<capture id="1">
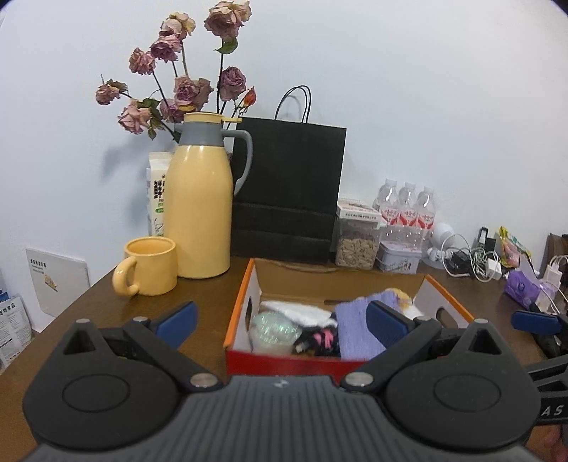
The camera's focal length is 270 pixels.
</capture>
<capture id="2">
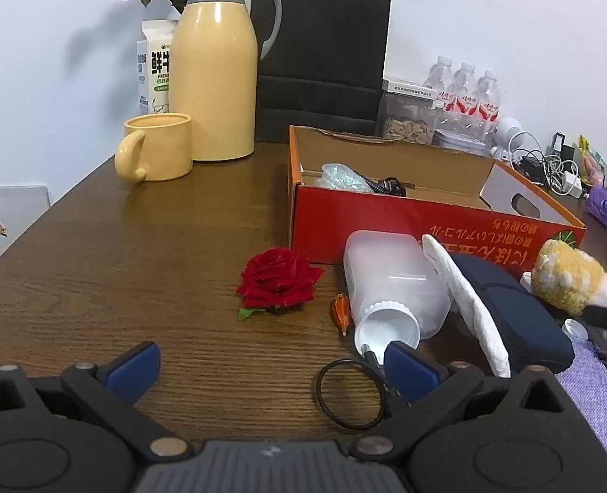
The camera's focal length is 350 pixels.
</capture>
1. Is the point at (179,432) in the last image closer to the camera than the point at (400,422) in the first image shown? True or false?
False.
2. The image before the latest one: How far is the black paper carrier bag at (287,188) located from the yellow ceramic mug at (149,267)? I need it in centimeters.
34.4cm.
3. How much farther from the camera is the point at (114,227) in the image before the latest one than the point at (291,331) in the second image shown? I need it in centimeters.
50.4cm.
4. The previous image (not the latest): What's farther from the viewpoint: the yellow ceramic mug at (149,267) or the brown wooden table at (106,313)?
The yellow ceramic mug.
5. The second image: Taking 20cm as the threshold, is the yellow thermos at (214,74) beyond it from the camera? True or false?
True.
